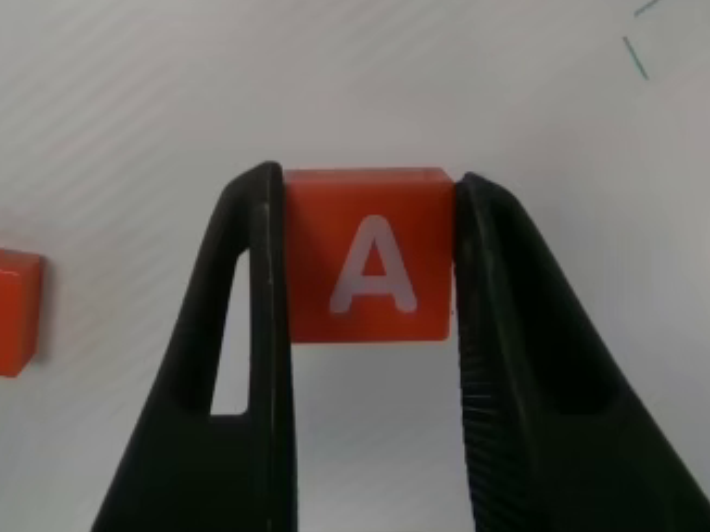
* **closer to viewer the block at column 368, row 257 vs point column 622, row 404:** point column 622, row 404
* **estimated depth of point column 352, row 155:** 18.1 cm
* **point column 615, row 20 vs point column 272, row 322 farther:** point column 615, row 20
* **depth reading for point column 233, row 315:** 19.1 cm
* **depth of point column 528, row 87:** 18.2 cm
* **point column 124, row 31 camera depth:** 16.7 cm
* **true distance the block at column 368, row 257 to point column 615, row 20:** 10.5 cm
